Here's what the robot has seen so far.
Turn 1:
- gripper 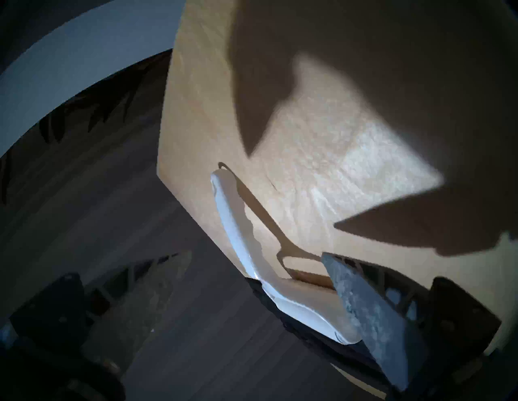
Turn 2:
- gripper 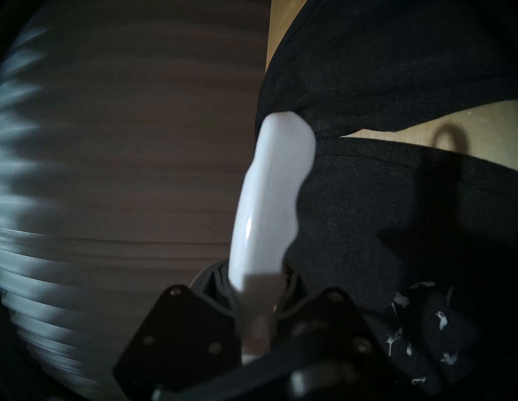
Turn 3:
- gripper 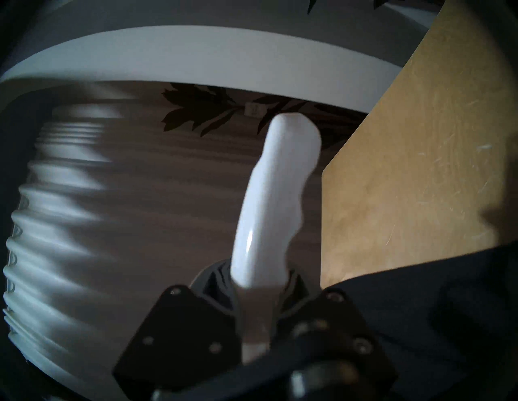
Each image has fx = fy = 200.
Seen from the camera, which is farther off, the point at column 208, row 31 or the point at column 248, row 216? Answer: the point at column 208, row 31
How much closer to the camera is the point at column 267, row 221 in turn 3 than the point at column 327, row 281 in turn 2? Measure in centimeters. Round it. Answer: 11 cm
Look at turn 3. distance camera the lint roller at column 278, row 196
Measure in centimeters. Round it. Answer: 8 cm
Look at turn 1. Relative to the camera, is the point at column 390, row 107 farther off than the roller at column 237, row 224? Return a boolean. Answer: false
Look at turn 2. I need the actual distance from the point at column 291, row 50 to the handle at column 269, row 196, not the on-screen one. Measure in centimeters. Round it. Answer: 29 cm
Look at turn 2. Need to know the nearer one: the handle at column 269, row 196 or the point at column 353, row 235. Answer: the handle at column 269, row 196
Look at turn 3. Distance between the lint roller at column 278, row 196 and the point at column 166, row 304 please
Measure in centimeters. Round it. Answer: 6 cm
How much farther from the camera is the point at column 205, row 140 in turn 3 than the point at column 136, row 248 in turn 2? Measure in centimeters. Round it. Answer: 23 cm
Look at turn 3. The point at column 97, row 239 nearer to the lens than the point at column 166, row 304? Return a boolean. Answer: false
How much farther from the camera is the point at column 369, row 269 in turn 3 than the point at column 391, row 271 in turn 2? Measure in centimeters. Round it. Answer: 20 cm
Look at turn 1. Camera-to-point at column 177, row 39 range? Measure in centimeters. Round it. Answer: 11 cm
